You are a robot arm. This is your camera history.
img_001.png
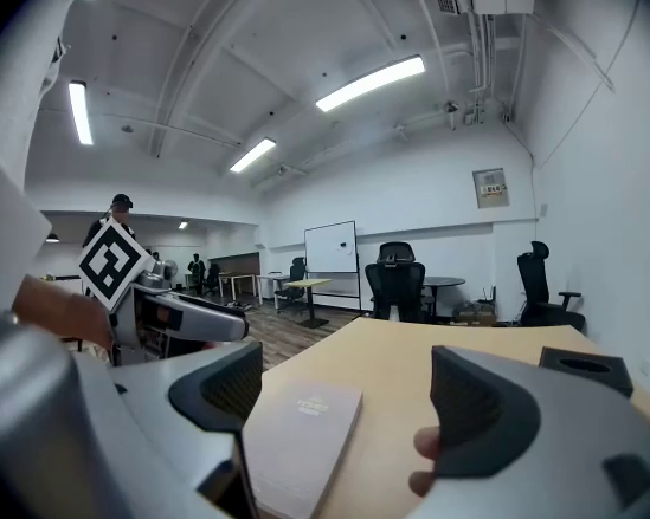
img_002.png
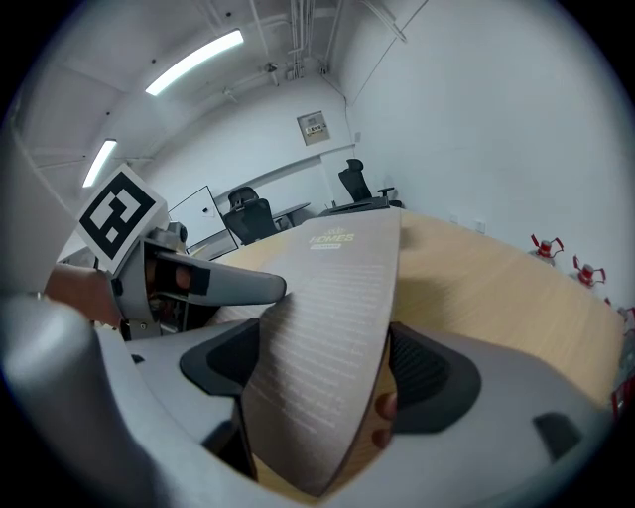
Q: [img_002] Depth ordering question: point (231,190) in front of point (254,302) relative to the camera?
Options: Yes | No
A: No
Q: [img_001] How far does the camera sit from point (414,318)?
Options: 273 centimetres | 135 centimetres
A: 135 centimetres
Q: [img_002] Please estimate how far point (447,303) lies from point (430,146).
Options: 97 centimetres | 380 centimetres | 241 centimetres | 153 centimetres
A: 153 centimetres
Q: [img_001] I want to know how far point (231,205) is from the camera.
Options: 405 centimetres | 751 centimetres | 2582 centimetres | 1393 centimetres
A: 405 centimetres
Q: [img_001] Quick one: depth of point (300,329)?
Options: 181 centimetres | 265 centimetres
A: 265 centimetres
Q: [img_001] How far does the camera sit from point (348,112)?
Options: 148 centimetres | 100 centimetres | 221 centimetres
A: 221 centimetres
